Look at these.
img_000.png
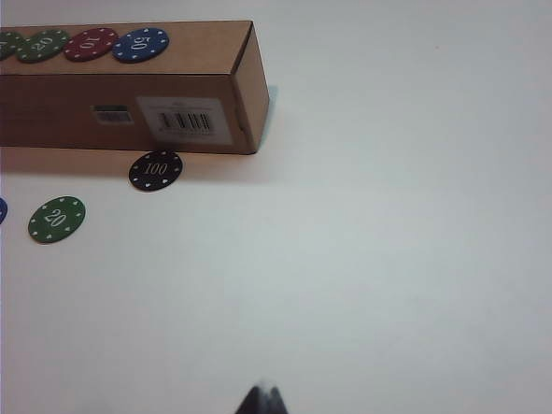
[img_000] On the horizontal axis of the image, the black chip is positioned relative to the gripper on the left.
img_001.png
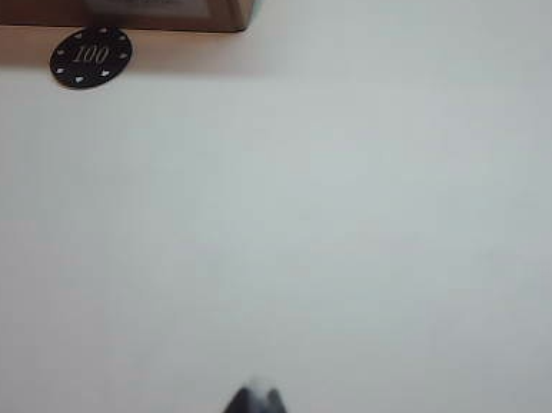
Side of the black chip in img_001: left.
